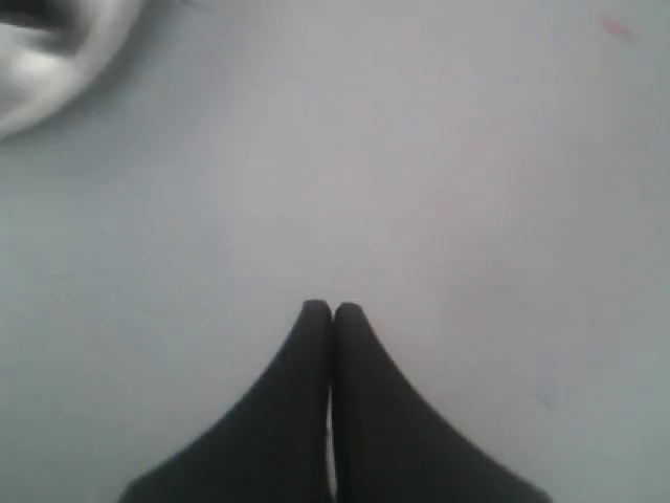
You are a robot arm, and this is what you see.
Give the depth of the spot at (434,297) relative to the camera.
22.9 centimeters.

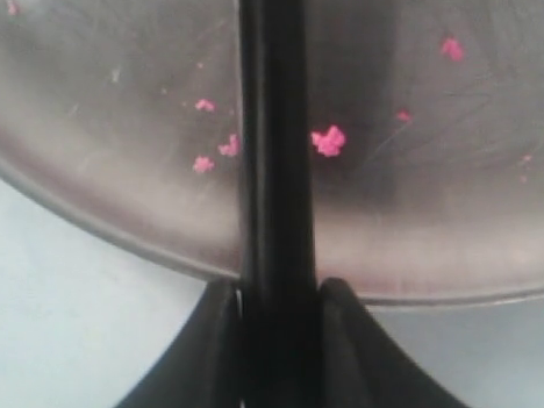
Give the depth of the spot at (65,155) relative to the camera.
12.6 centimeters.

